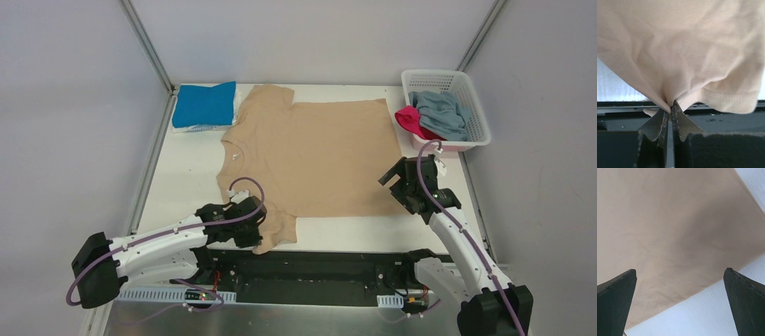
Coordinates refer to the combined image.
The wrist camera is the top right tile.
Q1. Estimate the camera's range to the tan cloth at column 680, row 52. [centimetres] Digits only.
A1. 13.9

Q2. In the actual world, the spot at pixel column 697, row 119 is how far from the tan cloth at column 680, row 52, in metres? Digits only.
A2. 0.105

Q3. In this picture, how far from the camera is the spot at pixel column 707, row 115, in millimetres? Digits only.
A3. 210

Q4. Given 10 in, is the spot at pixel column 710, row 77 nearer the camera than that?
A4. Yes

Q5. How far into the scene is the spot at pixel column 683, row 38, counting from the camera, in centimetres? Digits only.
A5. 13.5

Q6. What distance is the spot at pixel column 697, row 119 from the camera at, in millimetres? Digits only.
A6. 207

